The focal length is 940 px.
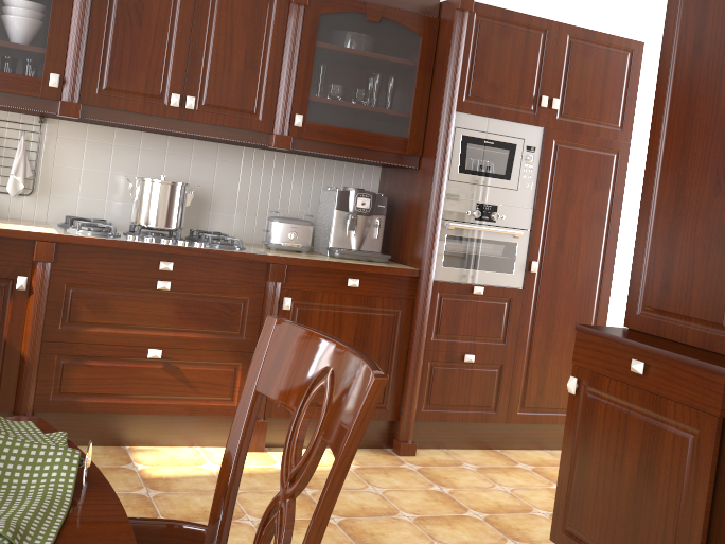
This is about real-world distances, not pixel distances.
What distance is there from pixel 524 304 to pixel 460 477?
91cm

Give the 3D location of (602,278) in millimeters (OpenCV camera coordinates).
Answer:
(1172, 31, 4535)

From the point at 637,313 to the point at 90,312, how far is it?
2.04 metres

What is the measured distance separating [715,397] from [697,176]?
683mm

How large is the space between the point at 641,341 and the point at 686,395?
23cm

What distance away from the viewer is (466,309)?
14.0 ft

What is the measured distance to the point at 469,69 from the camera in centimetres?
413

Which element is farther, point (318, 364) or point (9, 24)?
point (9, 24)

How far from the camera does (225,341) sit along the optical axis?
3860 mm

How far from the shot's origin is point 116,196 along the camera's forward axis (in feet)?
13.8

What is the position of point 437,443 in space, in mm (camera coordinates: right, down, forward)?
(342, 780, 4315)

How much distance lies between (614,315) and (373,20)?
2299 mm

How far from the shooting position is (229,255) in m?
3.78

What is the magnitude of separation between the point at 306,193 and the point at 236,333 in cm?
93

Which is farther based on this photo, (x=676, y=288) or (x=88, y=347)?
(x=88, y=347)

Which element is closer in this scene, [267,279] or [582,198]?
[267,279]

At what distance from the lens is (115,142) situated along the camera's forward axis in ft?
13.7

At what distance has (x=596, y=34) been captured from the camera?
4350 mm

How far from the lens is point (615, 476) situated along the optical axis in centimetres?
263

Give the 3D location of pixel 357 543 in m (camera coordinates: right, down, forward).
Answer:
(-0.01, 0.86, 3.05)

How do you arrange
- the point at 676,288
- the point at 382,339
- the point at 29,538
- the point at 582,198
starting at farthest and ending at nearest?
the point at 582,198
the point at 382,339
the point at 676,288
the point at 29,538

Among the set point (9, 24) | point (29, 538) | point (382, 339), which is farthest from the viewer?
point (382, 339)

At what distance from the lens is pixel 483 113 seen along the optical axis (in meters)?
4.18
